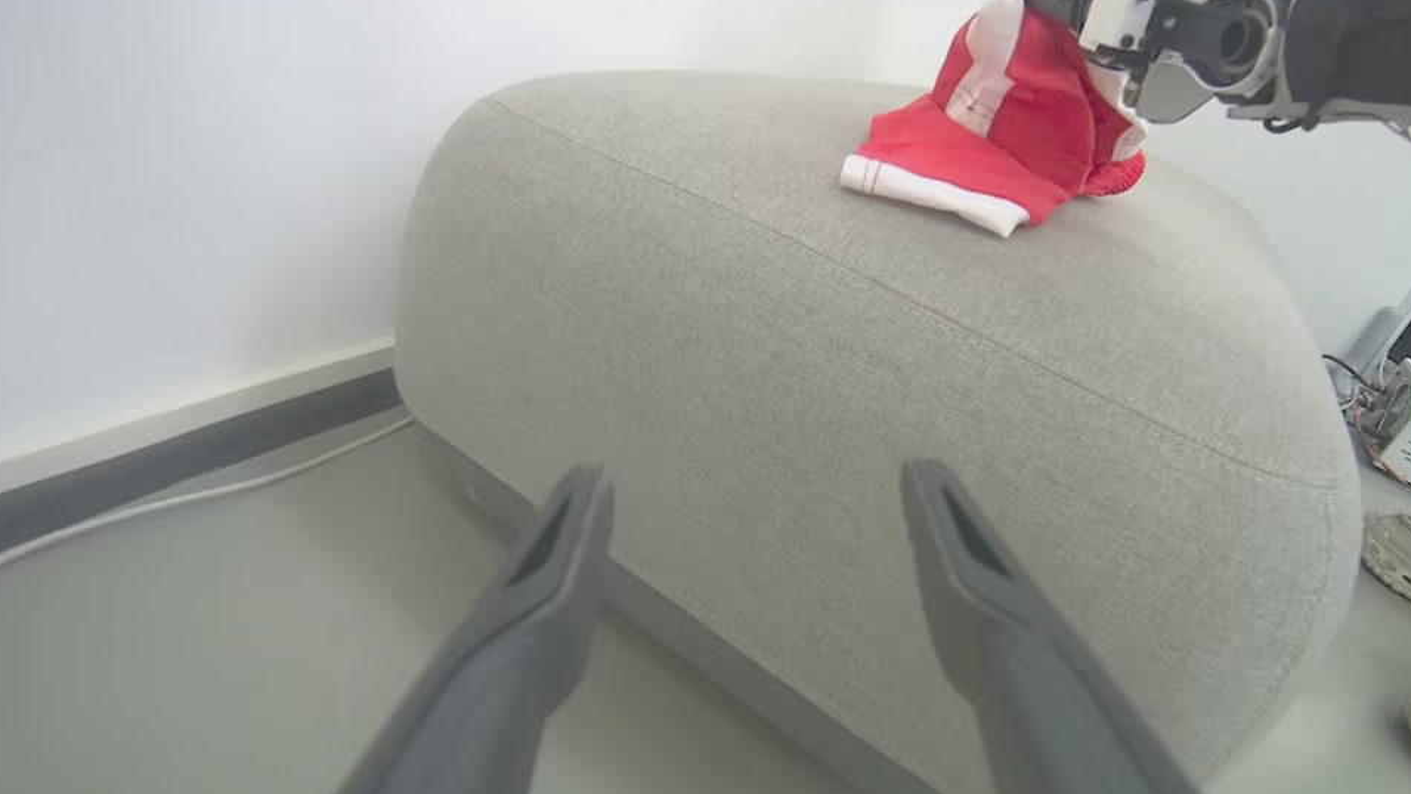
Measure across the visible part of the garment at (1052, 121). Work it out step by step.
True size ≈ 13.4 cm
Edge pixels: (951, 45), (1134, 183)
Size in the image = sqrt((1134 - 951)^2 + (183 - 45)^2) = 229 px
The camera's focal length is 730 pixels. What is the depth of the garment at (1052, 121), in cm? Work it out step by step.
Depth = focal length * true size / size in the image = 730 * 13.4 / 229 = 42.7 cm
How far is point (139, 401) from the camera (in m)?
0.504
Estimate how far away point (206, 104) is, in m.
0.440
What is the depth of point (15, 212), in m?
0.385
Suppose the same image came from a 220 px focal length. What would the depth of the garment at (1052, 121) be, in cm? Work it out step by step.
Depth = focal length * true size / size in the image = 220 * 13.4 / 229 = 12.9 cm
